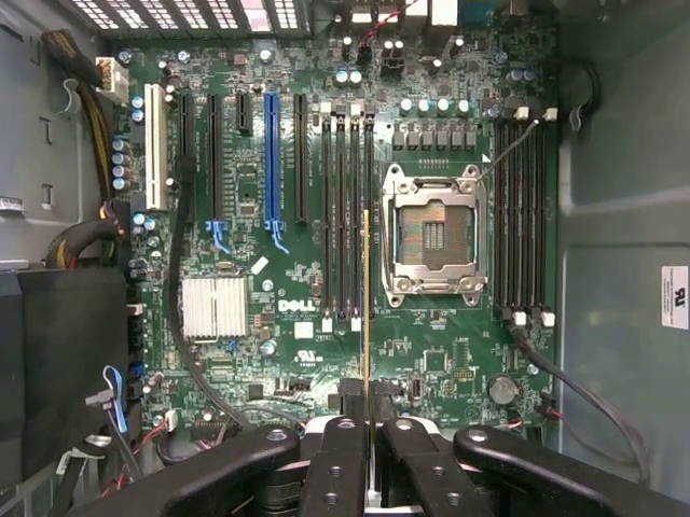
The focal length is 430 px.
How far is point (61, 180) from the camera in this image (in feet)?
0.857

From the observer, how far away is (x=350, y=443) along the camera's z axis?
0.323ft

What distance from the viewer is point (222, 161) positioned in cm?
30.6

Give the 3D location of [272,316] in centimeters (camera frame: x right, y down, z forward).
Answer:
(-5.2, 3.8, 31.1)

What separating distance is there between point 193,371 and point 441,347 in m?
0.181

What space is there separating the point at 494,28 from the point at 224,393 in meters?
0.334

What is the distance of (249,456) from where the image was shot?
92 mm

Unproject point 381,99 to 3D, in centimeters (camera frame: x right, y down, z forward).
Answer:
(2.7, -11.9, 30.7)

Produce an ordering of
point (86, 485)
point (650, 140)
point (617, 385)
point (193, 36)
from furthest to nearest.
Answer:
point (193, 36), point (86, 485), point (617, 385), point (650, 140)

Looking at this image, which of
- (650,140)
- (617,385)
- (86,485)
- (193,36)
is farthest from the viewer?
(193,36)

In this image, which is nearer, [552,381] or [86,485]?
[86,485]

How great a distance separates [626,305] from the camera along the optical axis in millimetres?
241

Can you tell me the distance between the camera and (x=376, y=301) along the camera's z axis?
1.026ft

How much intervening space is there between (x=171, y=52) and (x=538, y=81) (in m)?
0.268

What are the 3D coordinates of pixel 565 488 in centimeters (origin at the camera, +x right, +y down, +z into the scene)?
(4.4, 4.4, 8.3)

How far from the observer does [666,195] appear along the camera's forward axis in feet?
0.698

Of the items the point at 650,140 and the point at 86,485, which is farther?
the point at 86,485

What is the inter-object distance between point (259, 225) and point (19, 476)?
19.2 centimetres

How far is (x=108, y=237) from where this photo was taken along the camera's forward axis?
0.256m

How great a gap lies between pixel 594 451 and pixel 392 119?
262 mm

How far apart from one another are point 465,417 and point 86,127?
1.114 ft

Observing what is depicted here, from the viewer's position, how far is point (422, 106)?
0.302 m
